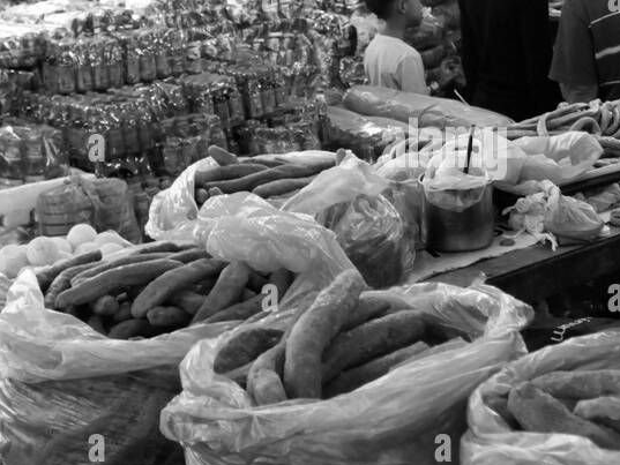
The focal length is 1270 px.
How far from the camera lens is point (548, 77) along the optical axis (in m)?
5.84

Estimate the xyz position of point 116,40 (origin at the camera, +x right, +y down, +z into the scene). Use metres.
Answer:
(-0.82, -0.82, 5.51)

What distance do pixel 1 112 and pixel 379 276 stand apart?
291 centimetres

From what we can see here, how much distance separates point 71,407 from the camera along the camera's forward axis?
2271mm

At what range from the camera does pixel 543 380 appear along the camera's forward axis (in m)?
1.71

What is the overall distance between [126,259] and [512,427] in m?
1.16

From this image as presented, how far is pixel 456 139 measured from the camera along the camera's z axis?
352cm

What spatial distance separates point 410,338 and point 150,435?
19.3 inches

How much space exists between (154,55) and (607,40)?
196 centimetres

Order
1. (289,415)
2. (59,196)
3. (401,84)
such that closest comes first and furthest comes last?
(289,415) < (59,196) < (401,84)

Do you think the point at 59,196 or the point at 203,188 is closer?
the point at 203,188

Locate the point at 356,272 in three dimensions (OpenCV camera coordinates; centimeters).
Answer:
(8, 7, 223)

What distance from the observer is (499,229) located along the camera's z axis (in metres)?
3.43

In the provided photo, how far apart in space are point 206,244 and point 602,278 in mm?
1532

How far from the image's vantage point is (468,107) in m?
5.94

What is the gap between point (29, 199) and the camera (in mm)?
4922

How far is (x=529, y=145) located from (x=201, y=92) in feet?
6.87

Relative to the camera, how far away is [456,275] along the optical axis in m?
3.13

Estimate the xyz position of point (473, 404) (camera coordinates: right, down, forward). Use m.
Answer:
(0.22, 0.23, 1.69)

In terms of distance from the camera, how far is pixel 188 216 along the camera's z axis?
3.10m

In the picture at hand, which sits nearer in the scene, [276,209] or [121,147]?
[276,209]

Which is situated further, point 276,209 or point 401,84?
point 401,84

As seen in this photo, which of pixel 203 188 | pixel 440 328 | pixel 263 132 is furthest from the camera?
pixel 263 132
